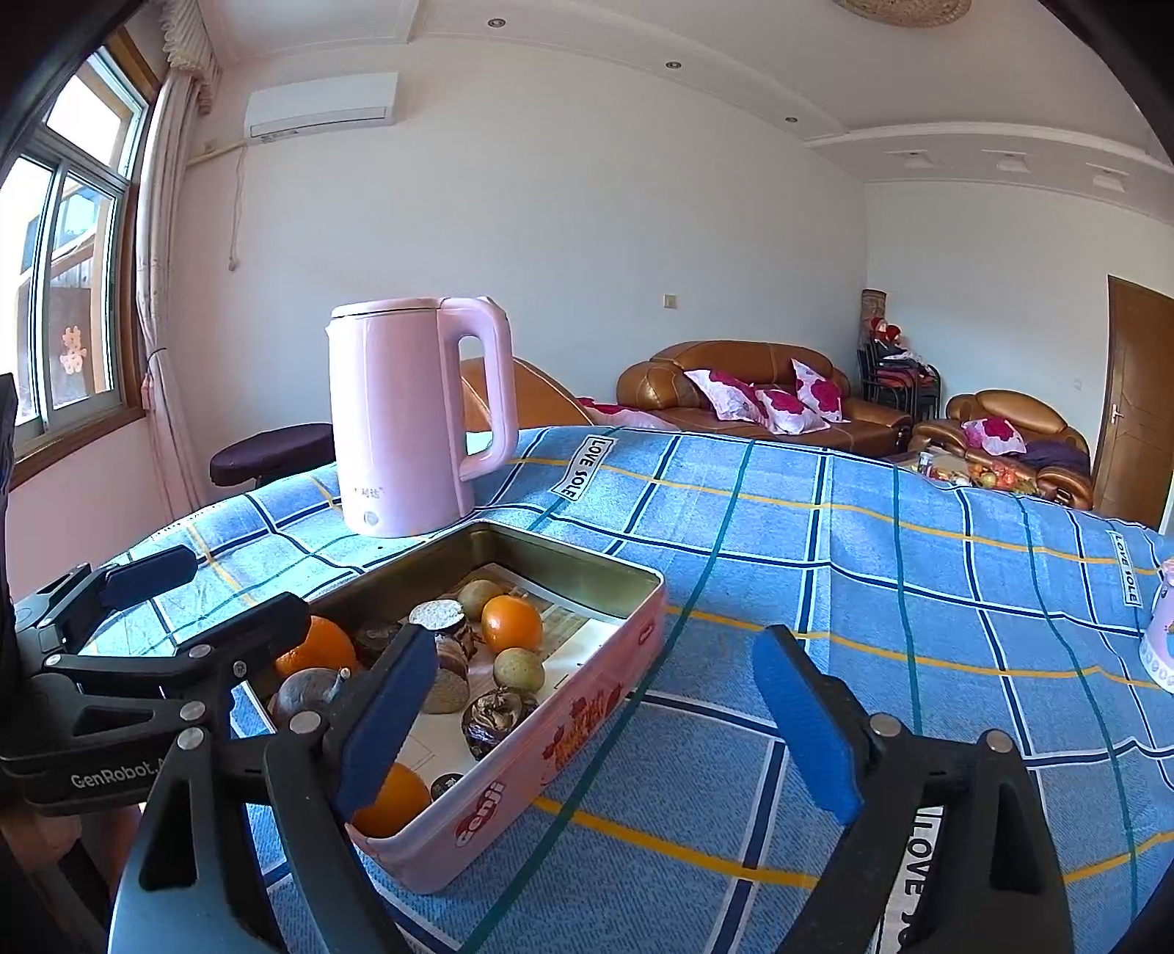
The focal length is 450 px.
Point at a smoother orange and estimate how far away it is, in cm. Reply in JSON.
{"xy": [401, 800], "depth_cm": 13.0}
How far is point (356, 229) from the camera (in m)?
1.675
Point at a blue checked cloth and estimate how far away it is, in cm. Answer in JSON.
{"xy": [968, 610], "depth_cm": 24.5}
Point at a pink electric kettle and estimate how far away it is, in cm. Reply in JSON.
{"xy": [397, 402], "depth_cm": 36.2}
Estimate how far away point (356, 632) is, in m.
0.236
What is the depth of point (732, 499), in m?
0.397
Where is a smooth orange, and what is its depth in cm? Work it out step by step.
Location: (511, 624)
Edges: (481, 625), (541, 622)
Size in pixels = √((541 − 481)² + (625 − 622)²) = 60 px
Physical size ≈ 3.4 cm
Depth = focal length × physical size / size in pixels = 450 × 3.4 / 60 = 25.5 cm
